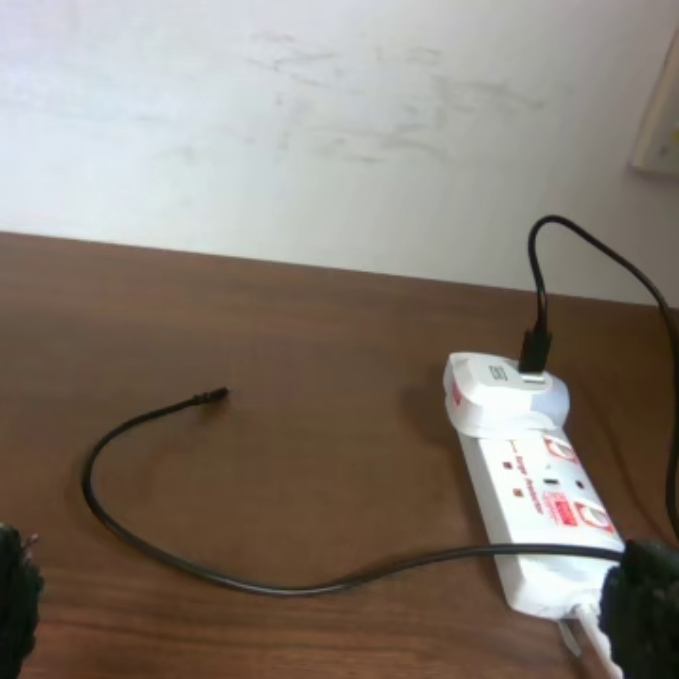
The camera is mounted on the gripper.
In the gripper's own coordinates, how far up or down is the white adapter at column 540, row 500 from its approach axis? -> down 5.7 inches
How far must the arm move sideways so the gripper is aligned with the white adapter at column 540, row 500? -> right 4.5 inches
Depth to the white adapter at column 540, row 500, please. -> 12.9 inches
